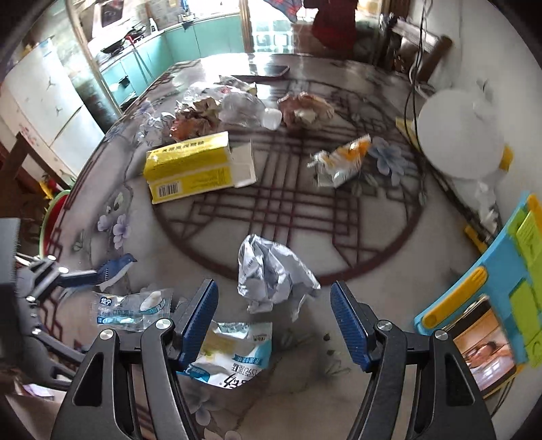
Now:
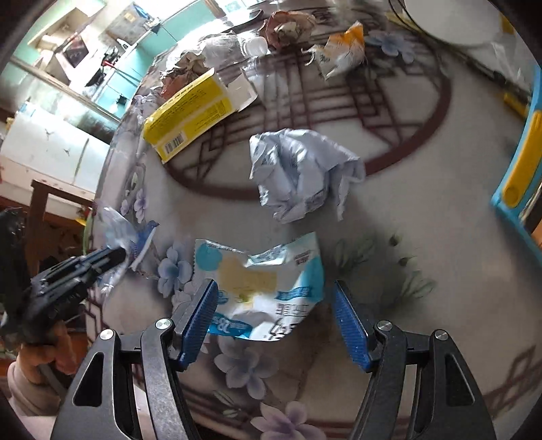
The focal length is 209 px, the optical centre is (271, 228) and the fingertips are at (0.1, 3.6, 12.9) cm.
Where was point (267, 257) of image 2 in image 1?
[231, 328]
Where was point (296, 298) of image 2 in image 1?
[249, 364]
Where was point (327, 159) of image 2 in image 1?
[298, 278]
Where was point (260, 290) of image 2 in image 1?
[221, 350]
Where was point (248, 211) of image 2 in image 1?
[222, 285]
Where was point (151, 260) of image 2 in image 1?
[122, 289]
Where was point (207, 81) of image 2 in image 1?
[218, 149]
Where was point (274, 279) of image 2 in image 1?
[234, 345]
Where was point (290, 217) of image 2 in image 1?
[258, 311]
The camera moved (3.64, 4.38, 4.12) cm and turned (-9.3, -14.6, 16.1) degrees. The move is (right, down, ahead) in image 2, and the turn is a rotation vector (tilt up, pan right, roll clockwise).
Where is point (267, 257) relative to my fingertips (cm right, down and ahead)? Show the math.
Match in image 1: (231, 328)
Lens distortion: small
Corrected for the turn = (231, 328) rotated by (9.3, 14.6, -16.1) degrees = (308, 289)
Disparity in x = 308 - 267 = 41 px
Pixels from centre = 308 - 271 = 37 px
Depth = (focal length * move right - pixels from centre * move ahead) / disparity = (209 * 3.64 - 37 * 4.12) / 41 = (760.76 - 152.44) / 41 = 608.32 / 41 = 14.8 cm
Right of the camera = (x - centre x) * depth / focal length = (267 - 271) * 14.8 / 209 = -0.3 cm
Down from the camera = (y - centre y) * depth / focal length = (257 - 228) * 14.8 / 209 = 2.1 cm
From the fingertips = (right, down, depth) - fingertips = (-0.3, 2.1, 14.8) - (0.1, 3.6, 12.9) = (-0.4, -1.5, 1.9) cm
Would the fingertips close on that exact spot? no
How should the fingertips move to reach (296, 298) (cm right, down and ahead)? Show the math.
Match in image 1: (249, 364)
Lens distortion: large, but it mostly cancels out here
Corrected for the turn = (249, 364) rotated by (9.3, 14.6, -16.1) degrees = (334, 317)
Disparity in x = 334 - 296 = 38 px
Pixels from centre = 334 - 271 = 63 px
Depth = (focal length * move right - pixels from centre * move ahead) / disparity = (209 * 3.64 - 63 * 4.12) / 38 = (760.76 - 259.56) / 38 = 501.2 / 38 = 13.2 cm
Right of the camera ~ 1.6 cm
Down from the camera ~ 4.6 cm
From the fingertips = (right, down, depth) - fingertips = (1.6, 4.6, 13.2) - (0.1, 3.6, 12.9) = (1.5, 1.0, 0.3) cm
Would the fingertips close on that exact spot? maybe
